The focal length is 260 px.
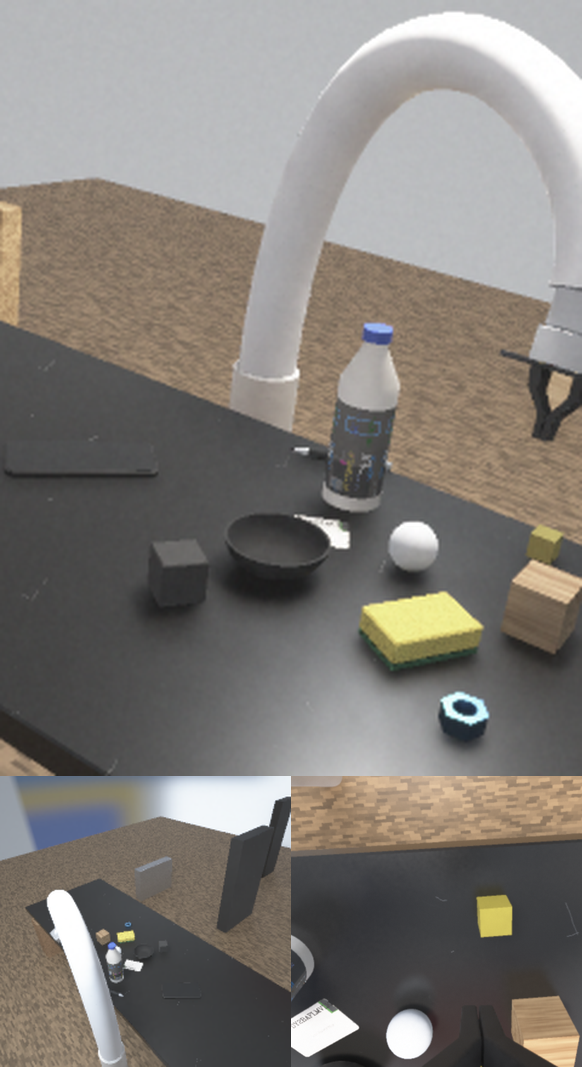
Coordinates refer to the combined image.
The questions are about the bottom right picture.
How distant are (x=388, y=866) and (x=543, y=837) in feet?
0.448

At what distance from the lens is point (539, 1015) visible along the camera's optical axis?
0.853 ft

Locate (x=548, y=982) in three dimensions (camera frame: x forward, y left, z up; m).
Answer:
(0.271, -0.120, -0.065)

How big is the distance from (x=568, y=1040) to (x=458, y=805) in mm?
970

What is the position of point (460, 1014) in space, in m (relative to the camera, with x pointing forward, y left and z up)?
(0.296, -0.027, -0.104)

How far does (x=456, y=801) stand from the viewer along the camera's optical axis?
101.5 cm

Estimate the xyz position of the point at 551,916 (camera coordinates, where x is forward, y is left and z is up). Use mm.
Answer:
(236, -107, 5)

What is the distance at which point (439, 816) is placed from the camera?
3.428 ft

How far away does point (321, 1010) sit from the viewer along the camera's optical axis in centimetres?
29.9

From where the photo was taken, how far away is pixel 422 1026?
0.867ft

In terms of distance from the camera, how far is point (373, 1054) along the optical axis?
332 mm

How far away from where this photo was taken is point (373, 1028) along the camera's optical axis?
31.0cm

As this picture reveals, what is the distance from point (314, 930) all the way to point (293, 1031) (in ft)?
0.464

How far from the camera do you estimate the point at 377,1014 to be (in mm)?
300

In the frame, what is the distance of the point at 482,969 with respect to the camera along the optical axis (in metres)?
0.267
